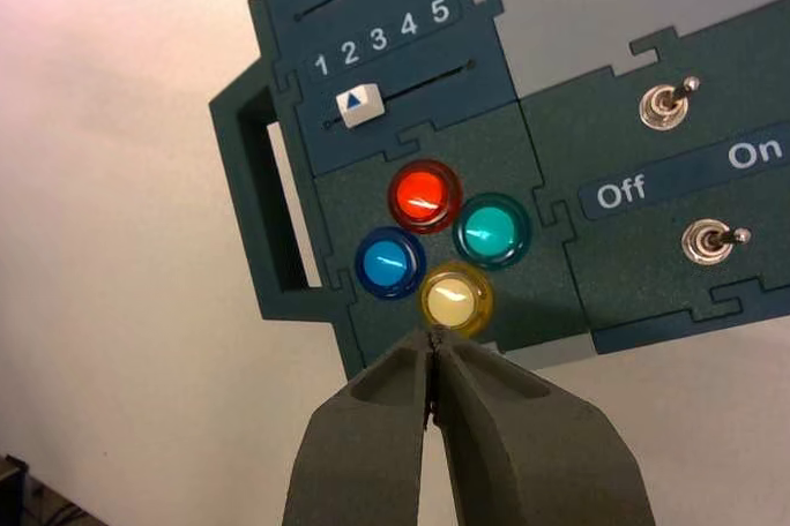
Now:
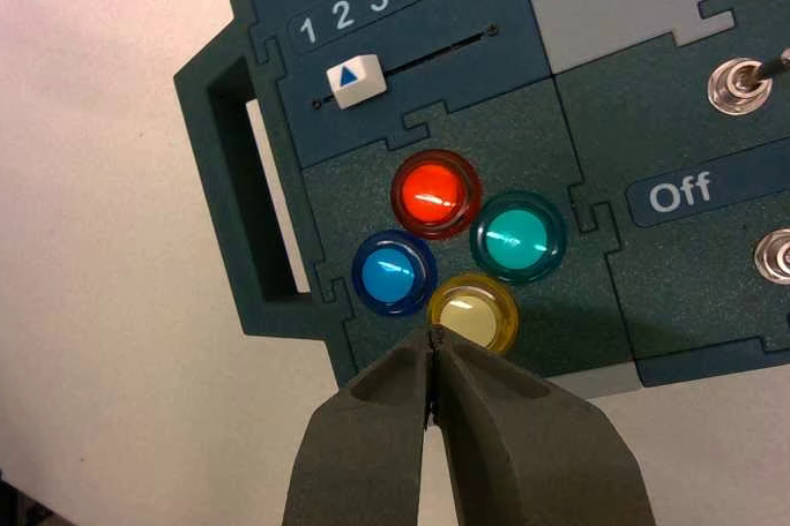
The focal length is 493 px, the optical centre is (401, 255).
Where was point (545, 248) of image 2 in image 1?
[514, 239]
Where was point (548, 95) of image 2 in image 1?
[514, 115]
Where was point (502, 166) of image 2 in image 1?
[479, 173]
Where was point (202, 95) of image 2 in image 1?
[233, 118]
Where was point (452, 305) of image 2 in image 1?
[437, 287]
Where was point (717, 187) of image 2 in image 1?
[650, 187]
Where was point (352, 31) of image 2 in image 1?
[358, 65]
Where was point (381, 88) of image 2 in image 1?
[380, 110]
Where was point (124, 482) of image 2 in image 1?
[143, 474]
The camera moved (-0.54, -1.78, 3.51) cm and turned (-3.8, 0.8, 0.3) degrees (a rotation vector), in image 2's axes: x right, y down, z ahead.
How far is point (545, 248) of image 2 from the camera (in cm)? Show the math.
Same point in image 1: (514, 239)
Lens distortion: small
With the camera's turn undone = (514, 239) rotated by (3.8, -0.8, -0.3) degrees = (507, 206)
Parallax in y = 206 - 248 = -42 px
Pixels from centre = 206 - 255 = -49 px
Depth = (focal length * move down - pixels from centre * move ahead) / parallax = (493 * (-1.78) - (-49) * 3.51) / (-42) = (-877.54 - (-171.99)) / (-42) = -705.55 / (-42) = 16.8 cm
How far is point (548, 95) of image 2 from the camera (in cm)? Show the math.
Same point in image 1: (514, 115)
Lens distortion: small
With the camera's turn undone = (514, 115) rotated by (3.8, -0.8, -0.3) degrees = (508, 79)
Parallax in x = 508 - 548 = -40 px
Pixels from centre = 508 - 401 = 107 px
Depth = (focal length * move right - pixels from centre * move ahead) / parallax = (493 * (-0.54) - 107 * 3.51) / (-40) = (-266.22 - 375.57) / (-40) = -641.79 / (-40) = 16.0 cm
